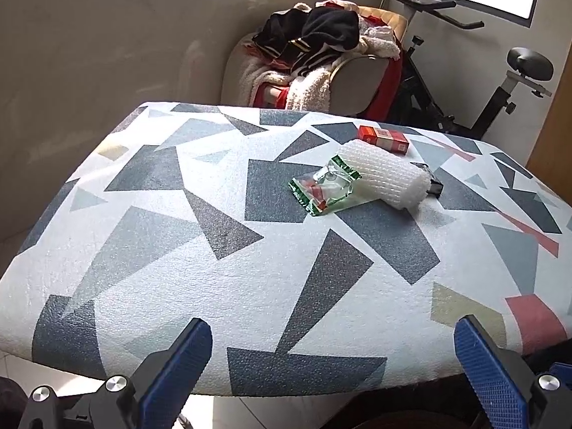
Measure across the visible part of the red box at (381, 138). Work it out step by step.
Physical size ≈ 9.7 cm
Opposite edges: (357, 131), (408, 146)
Size in the image = √((408 − 357)² + (146 − 131)²) = 53 px
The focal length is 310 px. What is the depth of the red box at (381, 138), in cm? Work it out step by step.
Depth = focal length × physical size ÷ size in the image = 310 × 9.7 ÷ 53 = 56.7 cm
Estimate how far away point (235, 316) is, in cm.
22.8
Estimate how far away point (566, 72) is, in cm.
59.8
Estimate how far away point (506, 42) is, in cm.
109.1
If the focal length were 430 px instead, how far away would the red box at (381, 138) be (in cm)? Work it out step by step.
Depth = focal length × physical size ÷ size in the image = 430 × 9.7 ÷ 53 = 78.7 cm
